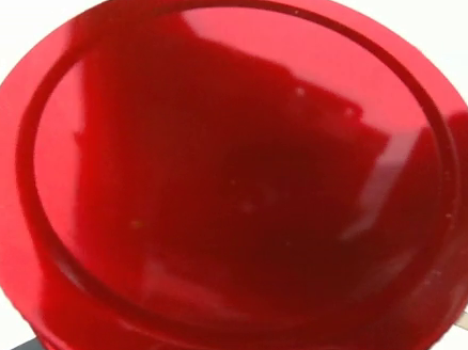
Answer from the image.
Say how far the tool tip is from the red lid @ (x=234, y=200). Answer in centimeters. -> 10.2
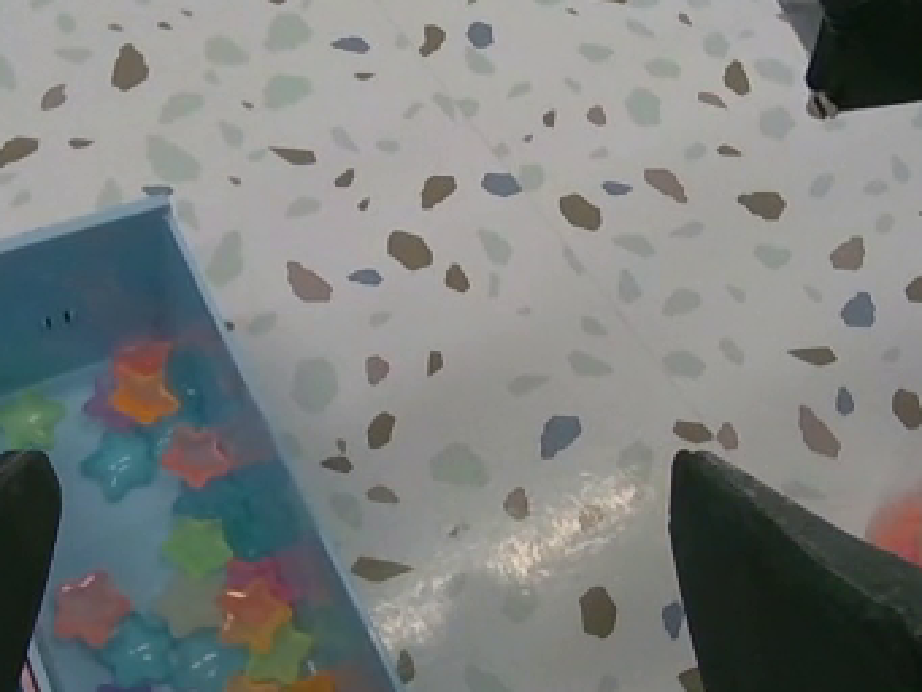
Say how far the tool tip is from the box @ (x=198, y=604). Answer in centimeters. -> 18.1
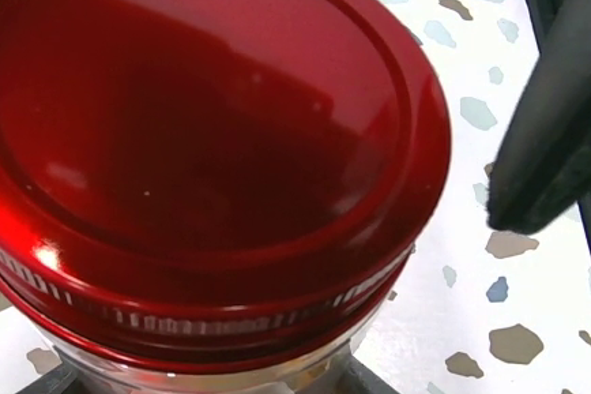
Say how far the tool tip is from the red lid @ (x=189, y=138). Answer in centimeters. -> 9.7
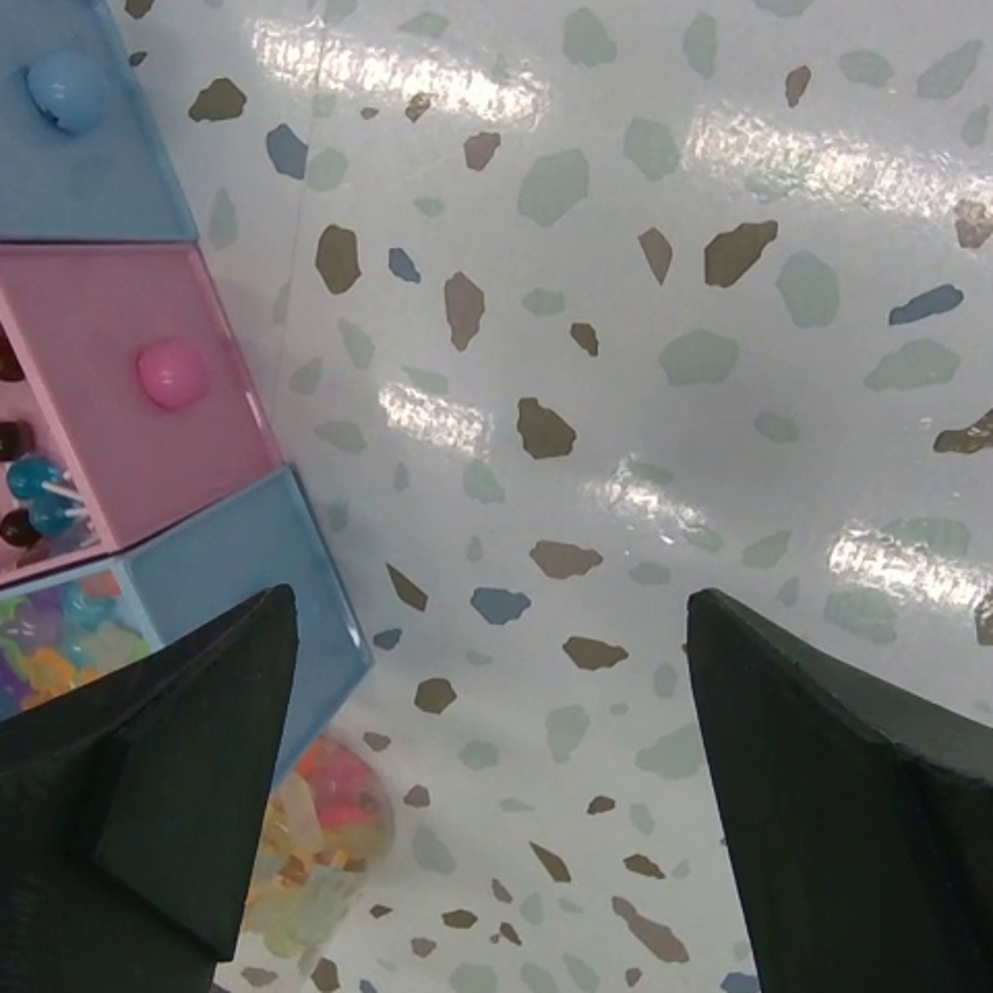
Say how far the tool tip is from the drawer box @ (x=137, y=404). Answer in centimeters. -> 11.9
